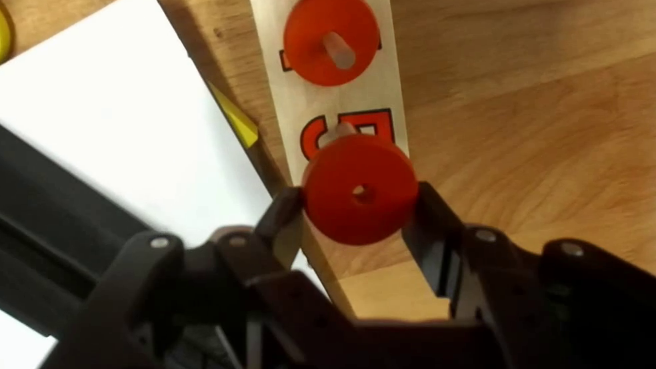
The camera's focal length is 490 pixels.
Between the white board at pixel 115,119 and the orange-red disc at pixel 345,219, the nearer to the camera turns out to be the orange-red disc.
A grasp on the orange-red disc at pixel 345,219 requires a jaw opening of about 3.6 cm.
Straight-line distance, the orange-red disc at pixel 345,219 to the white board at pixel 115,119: 10.0 cm.
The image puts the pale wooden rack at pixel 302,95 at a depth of 20.5 cm.
